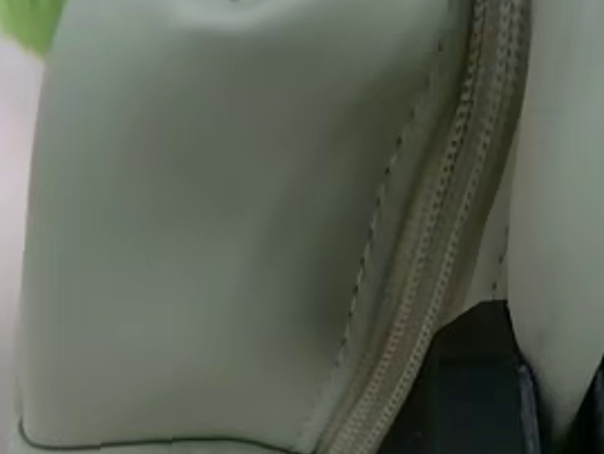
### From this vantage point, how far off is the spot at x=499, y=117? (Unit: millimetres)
around 92 mm

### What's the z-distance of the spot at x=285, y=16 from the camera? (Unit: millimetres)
around 91 mm

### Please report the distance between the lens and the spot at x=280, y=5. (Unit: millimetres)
around 91 mm

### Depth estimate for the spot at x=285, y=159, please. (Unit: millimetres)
around 98 mm

